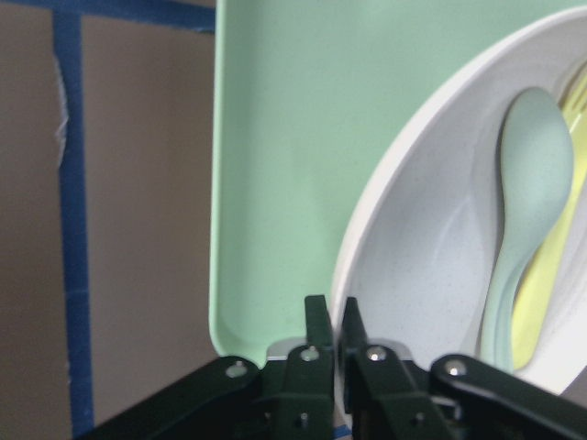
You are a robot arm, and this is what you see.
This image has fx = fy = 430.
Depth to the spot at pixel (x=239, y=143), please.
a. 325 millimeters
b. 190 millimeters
b
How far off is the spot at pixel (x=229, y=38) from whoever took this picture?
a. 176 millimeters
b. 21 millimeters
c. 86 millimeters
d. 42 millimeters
a
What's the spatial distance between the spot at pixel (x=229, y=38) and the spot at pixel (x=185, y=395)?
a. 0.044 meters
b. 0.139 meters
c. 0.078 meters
b
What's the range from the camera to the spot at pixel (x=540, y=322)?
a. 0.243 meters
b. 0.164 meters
a
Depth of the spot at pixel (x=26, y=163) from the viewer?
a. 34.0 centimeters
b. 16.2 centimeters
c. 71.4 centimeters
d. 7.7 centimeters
b
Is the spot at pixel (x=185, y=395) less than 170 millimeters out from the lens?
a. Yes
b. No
a
